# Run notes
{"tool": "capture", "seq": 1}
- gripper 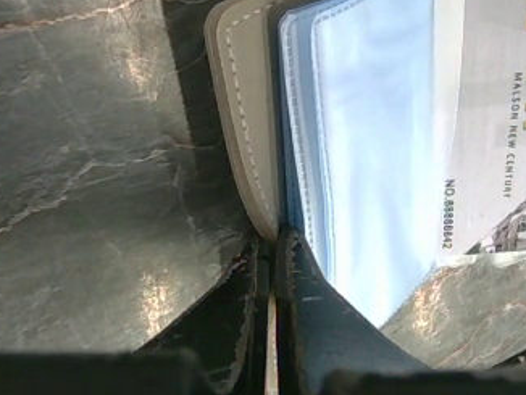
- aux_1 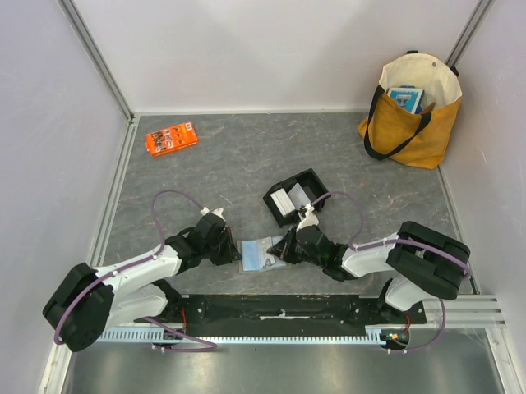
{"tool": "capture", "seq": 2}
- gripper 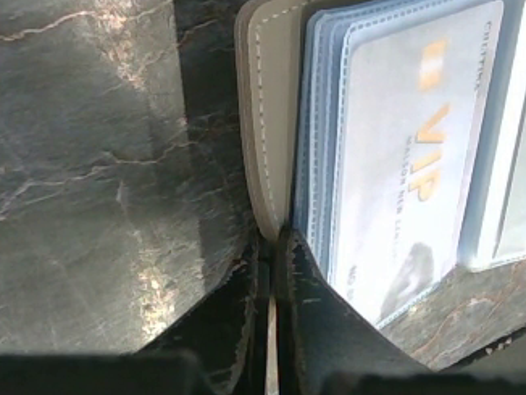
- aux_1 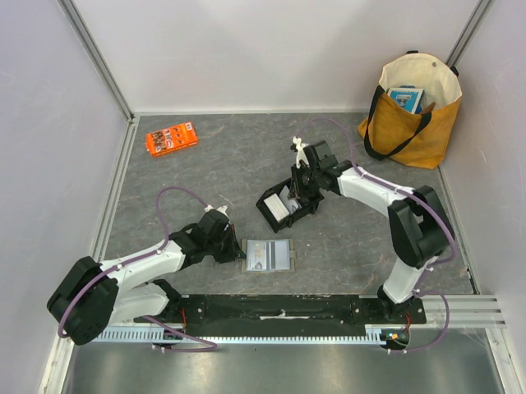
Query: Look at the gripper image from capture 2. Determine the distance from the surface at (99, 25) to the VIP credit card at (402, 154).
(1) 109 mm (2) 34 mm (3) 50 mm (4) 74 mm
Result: 4
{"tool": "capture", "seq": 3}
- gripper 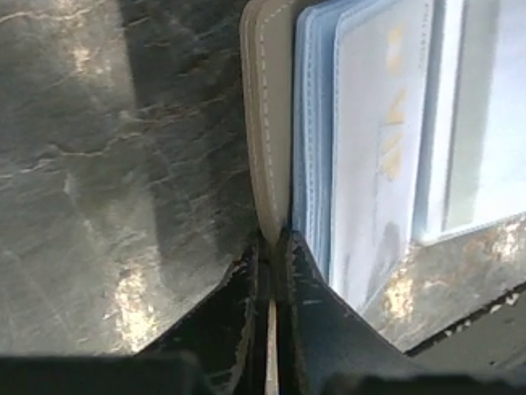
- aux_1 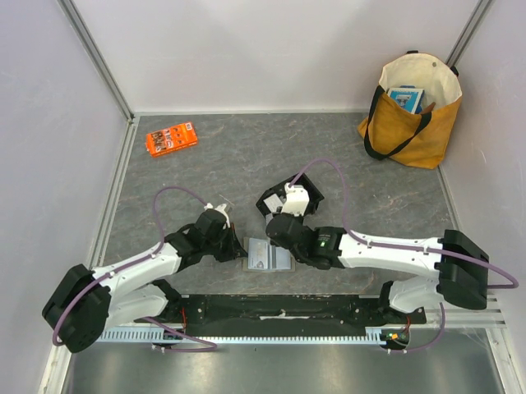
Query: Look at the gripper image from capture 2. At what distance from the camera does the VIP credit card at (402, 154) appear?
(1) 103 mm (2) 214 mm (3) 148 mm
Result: 3
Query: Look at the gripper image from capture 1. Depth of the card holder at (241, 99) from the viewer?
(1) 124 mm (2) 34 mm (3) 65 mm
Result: 1
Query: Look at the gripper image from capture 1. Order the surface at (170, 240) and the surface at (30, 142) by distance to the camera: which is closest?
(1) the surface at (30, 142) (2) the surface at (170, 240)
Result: 1
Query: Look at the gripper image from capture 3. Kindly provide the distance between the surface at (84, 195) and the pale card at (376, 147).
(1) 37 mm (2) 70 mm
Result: 2
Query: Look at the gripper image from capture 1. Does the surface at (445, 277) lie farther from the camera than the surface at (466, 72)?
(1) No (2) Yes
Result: 2
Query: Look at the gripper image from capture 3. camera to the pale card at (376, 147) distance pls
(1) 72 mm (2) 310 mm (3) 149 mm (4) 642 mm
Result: 3
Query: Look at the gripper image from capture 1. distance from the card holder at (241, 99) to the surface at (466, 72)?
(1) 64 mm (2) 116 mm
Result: 1
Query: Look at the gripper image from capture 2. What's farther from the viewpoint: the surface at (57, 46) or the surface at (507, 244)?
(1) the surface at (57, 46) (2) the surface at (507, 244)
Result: 2
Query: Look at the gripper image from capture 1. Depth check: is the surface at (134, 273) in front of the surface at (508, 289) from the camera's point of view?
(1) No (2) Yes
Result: 2
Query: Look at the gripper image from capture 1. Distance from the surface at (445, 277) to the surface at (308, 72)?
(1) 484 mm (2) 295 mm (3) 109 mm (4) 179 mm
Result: 3
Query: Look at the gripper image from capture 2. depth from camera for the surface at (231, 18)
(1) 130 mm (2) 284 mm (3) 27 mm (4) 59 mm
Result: 1
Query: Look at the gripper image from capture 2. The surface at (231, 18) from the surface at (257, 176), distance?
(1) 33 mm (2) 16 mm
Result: 1
